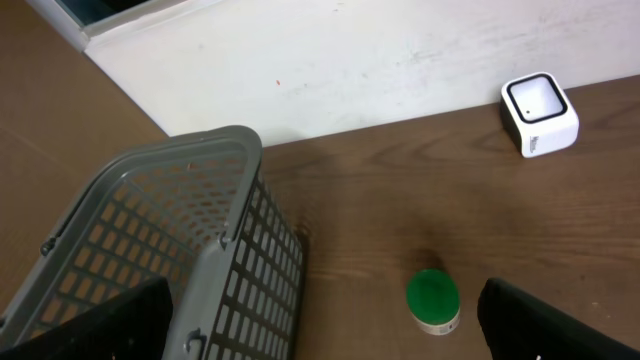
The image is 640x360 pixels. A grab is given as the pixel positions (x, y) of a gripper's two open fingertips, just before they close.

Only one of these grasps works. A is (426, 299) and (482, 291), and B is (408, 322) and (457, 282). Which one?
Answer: B

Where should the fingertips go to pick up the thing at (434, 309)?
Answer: [[402, 307], [466, 296]]

